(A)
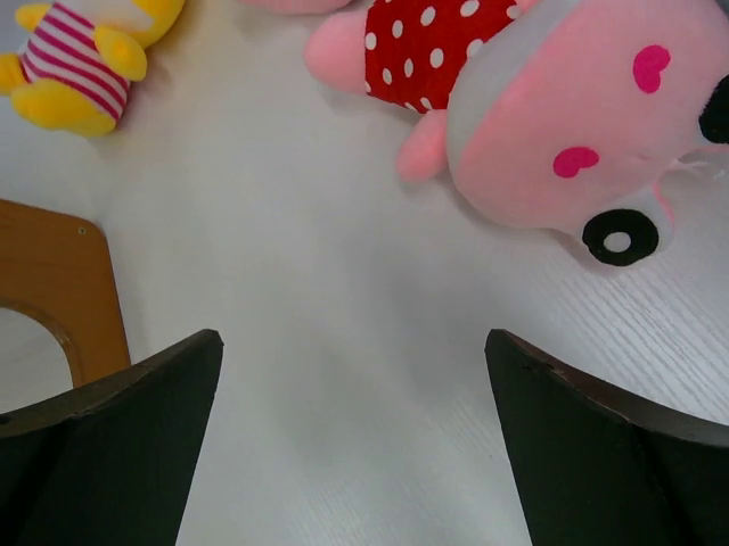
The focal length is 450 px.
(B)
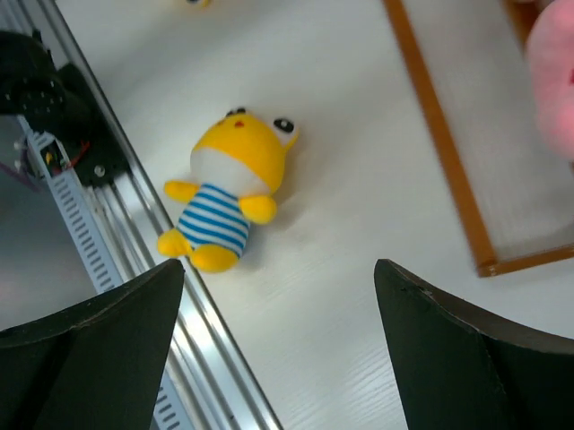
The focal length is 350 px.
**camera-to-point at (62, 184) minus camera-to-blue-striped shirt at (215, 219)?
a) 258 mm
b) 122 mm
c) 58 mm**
b) 122 mm

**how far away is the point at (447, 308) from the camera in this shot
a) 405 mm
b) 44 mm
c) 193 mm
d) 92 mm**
d) 92 mm

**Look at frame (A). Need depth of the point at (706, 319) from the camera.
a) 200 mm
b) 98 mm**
a) 200 mm

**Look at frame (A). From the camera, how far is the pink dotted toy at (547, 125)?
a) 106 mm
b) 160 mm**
b) 160 mm

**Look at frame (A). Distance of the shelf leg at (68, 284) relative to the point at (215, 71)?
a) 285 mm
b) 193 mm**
b) 193 mm

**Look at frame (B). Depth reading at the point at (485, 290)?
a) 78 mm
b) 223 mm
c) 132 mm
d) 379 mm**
d) 379 mm

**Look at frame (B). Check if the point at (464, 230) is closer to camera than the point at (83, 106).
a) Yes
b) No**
a) Yes

